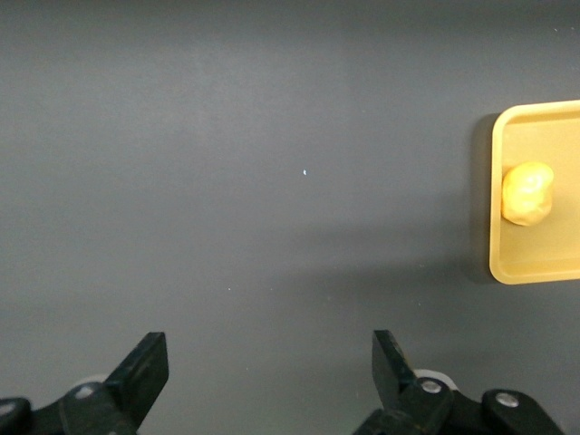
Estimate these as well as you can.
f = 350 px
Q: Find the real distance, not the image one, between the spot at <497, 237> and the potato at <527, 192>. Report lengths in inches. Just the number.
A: 3.1
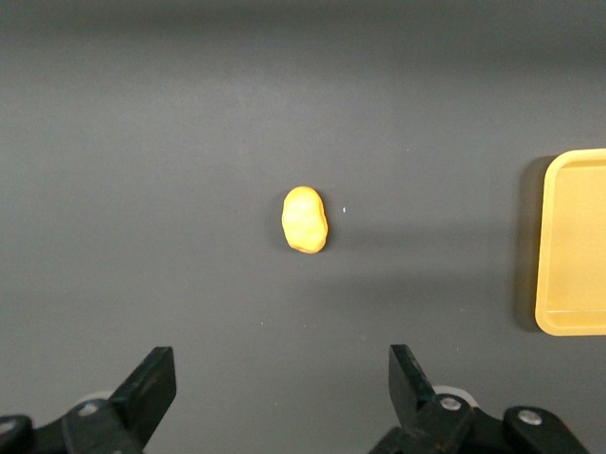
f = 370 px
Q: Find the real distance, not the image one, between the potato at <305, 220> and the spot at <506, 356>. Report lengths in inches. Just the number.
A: 15.0
